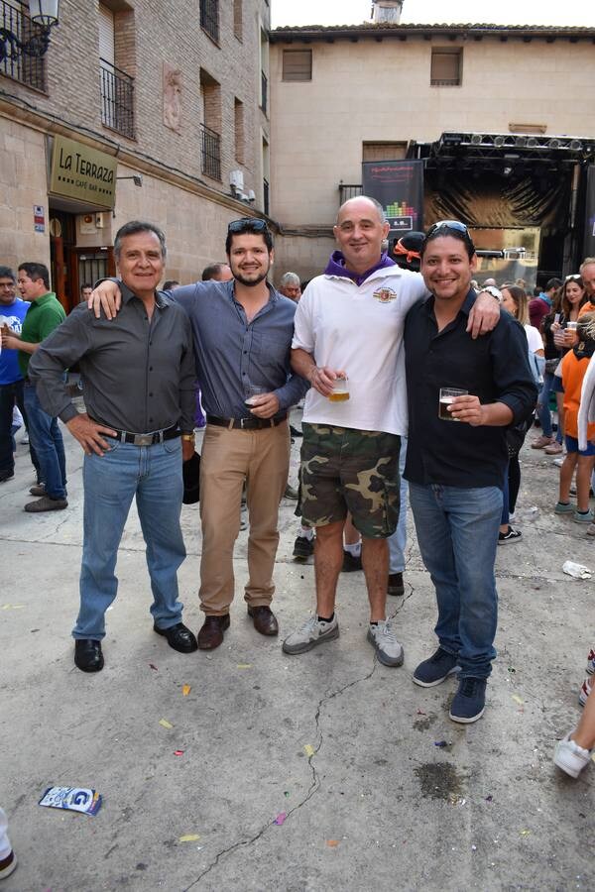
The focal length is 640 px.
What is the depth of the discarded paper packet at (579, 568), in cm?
417.2
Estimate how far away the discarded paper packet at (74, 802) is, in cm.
219.9
